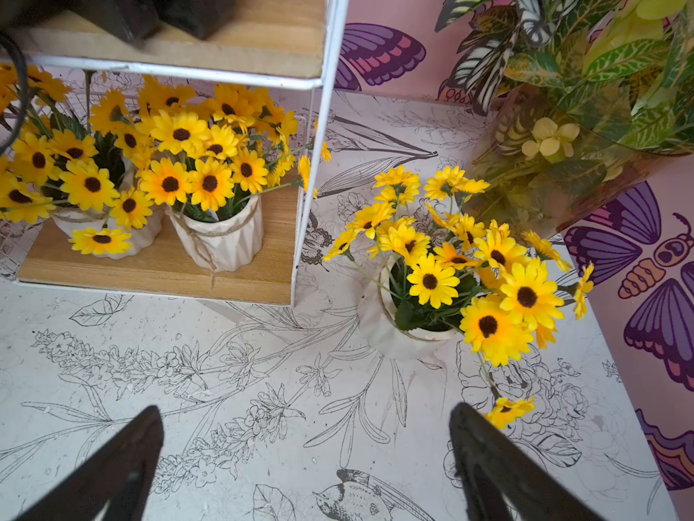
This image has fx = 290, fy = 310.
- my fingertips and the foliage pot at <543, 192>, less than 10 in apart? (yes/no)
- No.
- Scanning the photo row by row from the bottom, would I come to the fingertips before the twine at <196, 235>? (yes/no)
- Yes.
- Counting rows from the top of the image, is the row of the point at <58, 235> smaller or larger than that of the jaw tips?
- Smaller.
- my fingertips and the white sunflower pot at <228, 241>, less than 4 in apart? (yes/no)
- No.
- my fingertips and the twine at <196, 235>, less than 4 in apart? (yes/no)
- No.
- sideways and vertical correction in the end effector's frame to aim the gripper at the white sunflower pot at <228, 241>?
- 3.1 in left, 1.1 in down.
